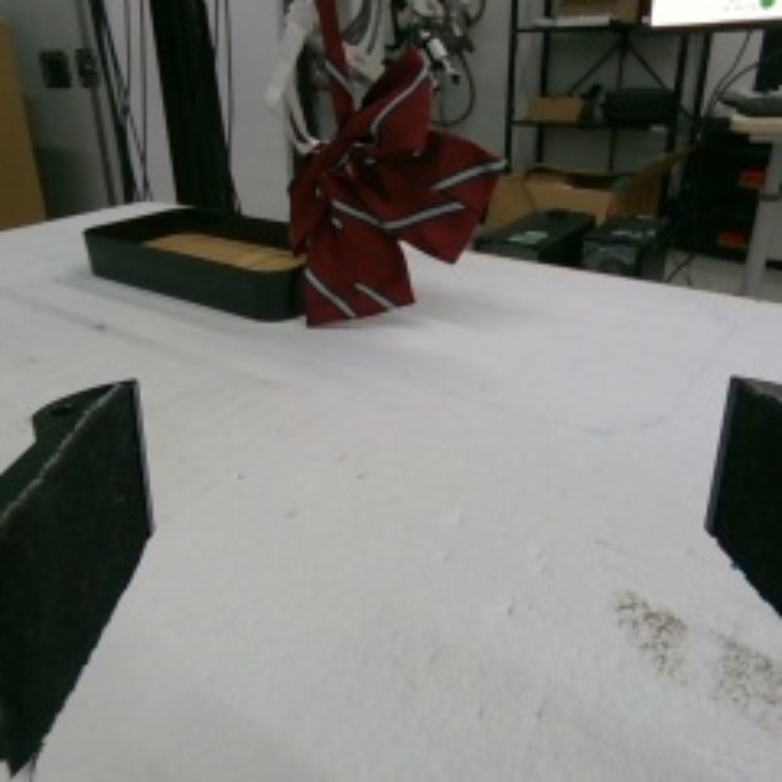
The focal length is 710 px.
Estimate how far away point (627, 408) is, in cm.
30.4
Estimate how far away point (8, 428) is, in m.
0.306
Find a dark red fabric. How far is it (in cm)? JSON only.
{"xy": [395, 184], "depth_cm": 37.9}
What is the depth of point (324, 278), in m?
0.401
